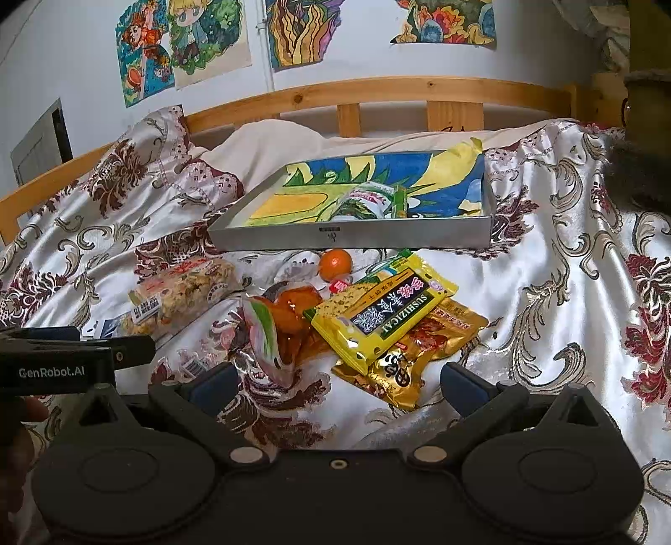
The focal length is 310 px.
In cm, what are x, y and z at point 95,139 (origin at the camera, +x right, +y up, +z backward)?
(-93.9, 58.2, -83.2)

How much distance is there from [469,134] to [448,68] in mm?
198

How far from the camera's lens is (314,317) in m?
0.21

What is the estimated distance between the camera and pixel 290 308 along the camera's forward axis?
8.67 inches

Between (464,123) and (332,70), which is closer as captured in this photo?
(464,123)

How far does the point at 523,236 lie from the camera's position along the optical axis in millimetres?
272

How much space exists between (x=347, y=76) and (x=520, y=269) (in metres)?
0.61

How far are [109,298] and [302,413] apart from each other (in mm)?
287

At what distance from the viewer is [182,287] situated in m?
0.26

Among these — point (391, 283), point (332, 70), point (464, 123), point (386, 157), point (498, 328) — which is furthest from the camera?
point (332, 70)

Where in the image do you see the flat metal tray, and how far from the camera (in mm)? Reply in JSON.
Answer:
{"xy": [348, 239], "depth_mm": 331}

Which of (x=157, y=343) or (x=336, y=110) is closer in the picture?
(x=157, y=343)

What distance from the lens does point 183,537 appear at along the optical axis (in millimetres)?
32

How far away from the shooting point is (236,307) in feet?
0.88

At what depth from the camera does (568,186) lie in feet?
0.97

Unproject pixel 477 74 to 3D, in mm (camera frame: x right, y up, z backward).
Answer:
(302, 470, -515)

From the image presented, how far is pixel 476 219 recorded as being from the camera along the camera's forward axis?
271 mm

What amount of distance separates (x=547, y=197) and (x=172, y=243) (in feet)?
1.61
